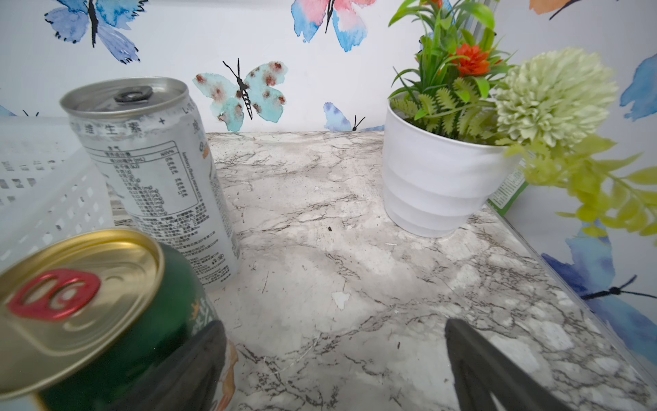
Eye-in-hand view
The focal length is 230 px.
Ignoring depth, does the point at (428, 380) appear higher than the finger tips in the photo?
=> no
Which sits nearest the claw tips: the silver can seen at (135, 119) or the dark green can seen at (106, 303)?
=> dark green can
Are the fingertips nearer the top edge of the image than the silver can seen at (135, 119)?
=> no
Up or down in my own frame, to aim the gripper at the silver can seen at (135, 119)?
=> up
